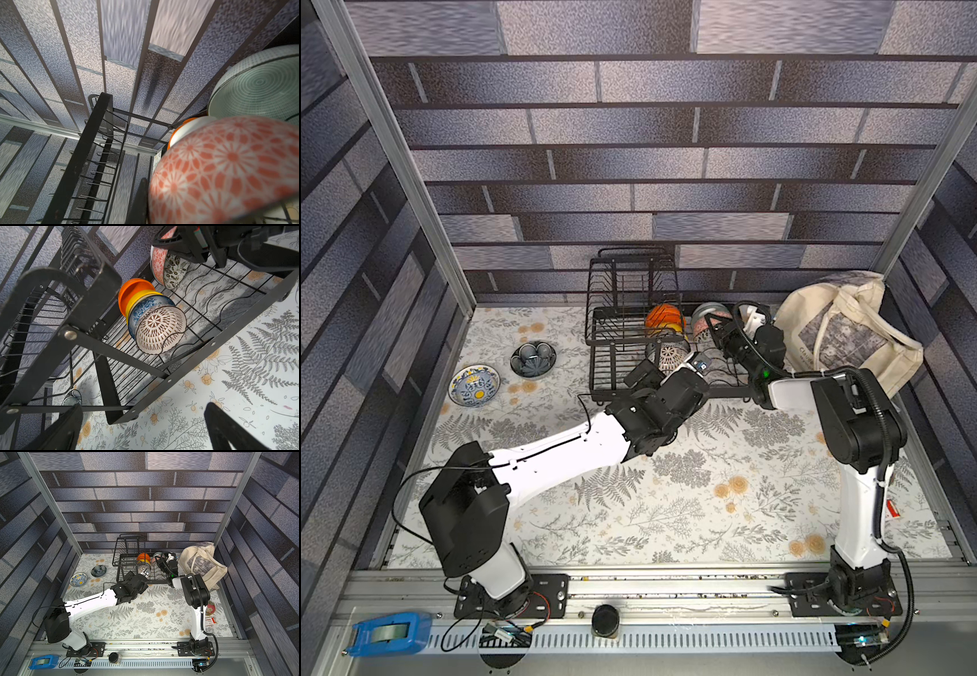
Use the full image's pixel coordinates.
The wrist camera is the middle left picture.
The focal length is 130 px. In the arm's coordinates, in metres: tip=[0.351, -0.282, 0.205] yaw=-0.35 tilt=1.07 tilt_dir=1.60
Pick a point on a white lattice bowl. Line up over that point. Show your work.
White lattice bowl: at (161, 328)
Where the gripper would land: (199, 408)
Gap right in the picture: about -0.048 m
Gap up in the picture: about 0.158 m
Picture right, in the arm's axes = (cos(yaw), sin(yaw)) = (cos(-0.35), sin(-0.35)) = (0.939, -0.343)
Picture up, in the arm's axes = (-sin(yaw), cos(yaw)) = (0.343, 0.939)
Move = gap right * picture right + gap up * picture up = -0.048 * (0.939, -0.343) + 0.158 * (0.343, 0.939) = (0.009, 0.165) m
New position = tip + move = (0.351, -0.282) + (0.009, 0.165) = (0.360, -0.117) m
Distance to move = sqrt(0.009^2 + 0.165^2) = 0.165 m
Lined up before the move (within 0.02 m)? 0.165 >= 0.02, so no
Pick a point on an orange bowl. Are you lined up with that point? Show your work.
Orange bowl: at (132, 291)
Where the gripper would land: (199, 408)
Gap right in the picture: about -0.087 m
Gap up in the picture: about 0.239 m
Picture right, in the arm's axes = (cos(yaw), sin(yaw)) = (cos(-0.35), sin(-0.35)) = (0.939, -0.343)
Picture up, in the arm's axes = (-sin(yaw), cos(yaw)) = (0.343, 0.939)
Move = gap right * picture right + gap up * picture up = -0.087 * (0.939, -0.343) + 0.239 * (0.343, 0.939) = (0.000, 0.254) m
New position = tip + move = (0.351, -0.282) + (0.000, 0.254) = (0.351, -0.028) m
Distance to move = sqrt(0.000^2 + 0.254^2) = 0.254 m
Lined up (within 0.02 m)? 0.254 >= 0.02, so no
